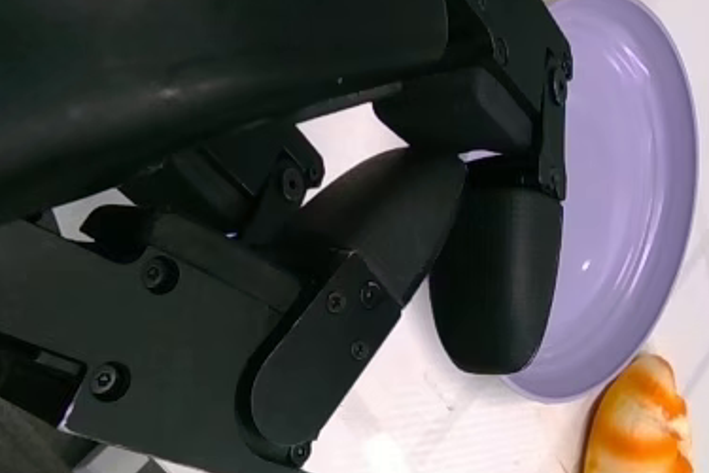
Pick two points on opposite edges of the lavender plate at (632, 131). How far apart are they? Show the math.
Physical span: about 21.2 cm
Edges: (587, 392), (635, 1)
Apparent span = sqrt((635 - 587)^2 + (392 - 1)^2) = 394 px
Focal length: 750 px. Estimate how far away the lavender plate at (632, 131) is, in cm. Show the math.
Depth = focal length * physical span / apparent span = 750 * 21.2 / 394 = 40.4 cm
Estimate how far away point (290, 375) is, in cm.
10.0
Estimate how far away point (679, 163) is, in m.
0.46
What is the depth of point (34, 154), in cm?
5.8
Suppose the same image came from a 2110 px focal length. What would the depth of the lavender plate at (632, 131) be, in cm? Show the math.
Depth = focal length * physical span / apparent span = 2110 * 21.2 / 394 = 113.5 cm
